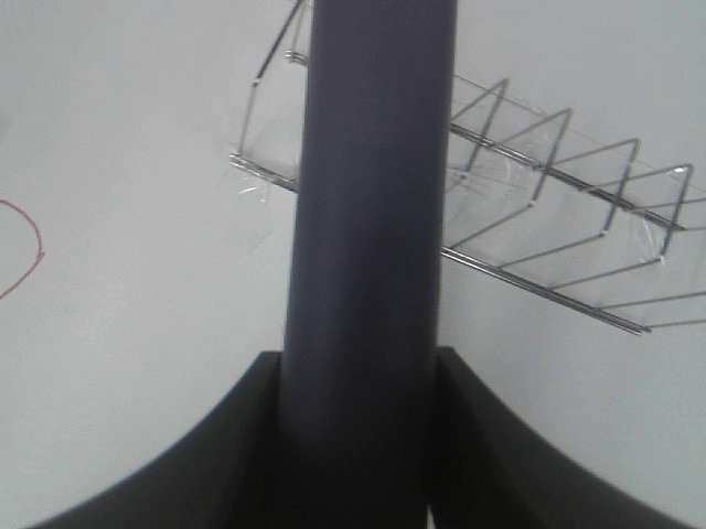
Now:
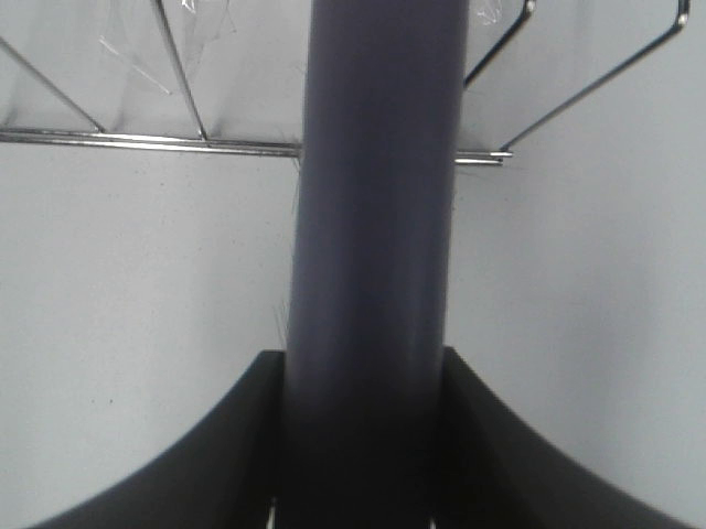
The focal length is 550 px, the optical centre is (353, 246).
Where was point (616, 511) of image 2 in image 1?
on the gripper
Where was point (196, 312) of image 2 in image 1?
hidden
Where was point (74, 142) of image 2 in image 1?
hidden
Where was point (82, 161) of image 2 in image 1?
hidden
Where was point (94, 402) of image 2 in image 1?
hidden
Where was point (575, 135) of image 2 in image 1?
[677, 341]
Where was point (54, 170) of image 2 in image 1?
hidden
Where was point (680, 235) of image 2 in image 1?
out of view
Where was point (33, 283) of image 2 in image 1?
hidden
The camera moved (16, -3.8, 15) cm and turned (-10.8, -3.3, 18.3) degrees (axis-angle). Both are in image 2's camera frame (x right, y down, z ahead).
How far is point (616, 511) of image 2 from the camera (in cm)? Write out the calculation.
Match in image 1: it moves with the camera, so can't triangulate
Estimated depth ≈ 6.4 cm
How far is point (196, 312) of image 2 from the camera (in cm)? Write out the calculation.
Match in image 1: hidden, so can't triangulate
Estimated depth ≈ 21.6 cm
